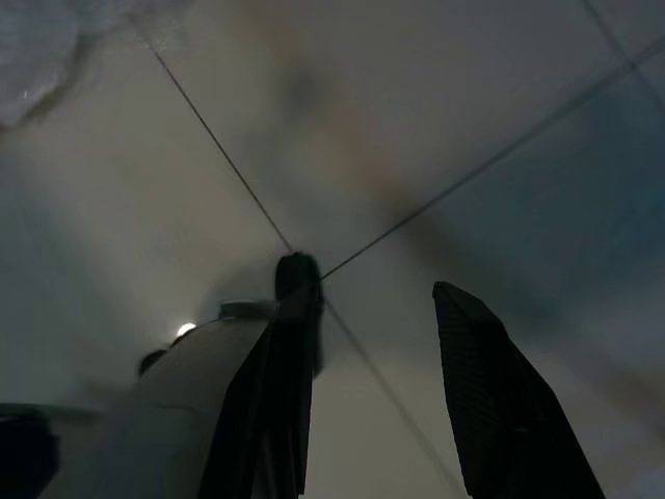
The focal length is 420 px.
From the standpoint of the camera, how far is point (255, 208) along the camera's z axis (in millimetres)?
623

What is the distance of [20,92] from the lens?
1.952 feet

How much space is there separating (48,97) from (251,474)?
729 mm

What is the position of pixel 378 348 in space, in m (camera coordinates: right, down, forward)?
(0.068, 0.155, 0.628)

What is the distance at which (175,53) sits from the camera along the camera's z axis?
60.0 centimetres

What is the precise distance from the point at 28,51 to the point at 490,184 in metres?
0.665

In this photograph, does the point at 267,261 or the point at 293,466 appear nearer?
the point at 293,466

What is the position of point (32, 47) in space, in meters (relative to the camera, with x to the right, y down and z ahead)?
(-0.402, -0.264, 0.564)

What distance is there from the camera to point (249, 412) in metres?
0.072

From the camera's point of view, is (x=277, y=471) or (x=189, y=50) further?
(x=189, y=50)

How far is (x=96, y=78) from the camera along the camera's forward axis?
0.610 metres

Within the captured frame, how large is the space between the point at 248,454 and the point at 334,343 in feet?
1.898

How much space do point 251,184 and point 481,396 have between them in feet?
1.880

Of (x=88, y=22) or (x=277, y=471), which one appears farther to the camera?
(x=88, y=22)

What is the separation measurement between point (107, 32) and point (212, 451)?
690 mm

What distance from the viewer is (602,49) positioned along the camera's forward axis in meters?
0.590

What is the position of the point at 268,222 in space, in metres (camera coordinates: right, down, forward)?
(-0.095, -0.032, 0.624)

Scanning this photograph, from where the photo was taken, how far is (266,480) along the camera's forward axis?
0.222 ft

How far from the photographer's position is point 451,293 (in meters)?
0.101

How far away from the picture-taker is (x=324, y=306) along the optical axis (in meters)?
0.630

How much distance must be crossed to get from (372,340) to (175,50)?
0.508m
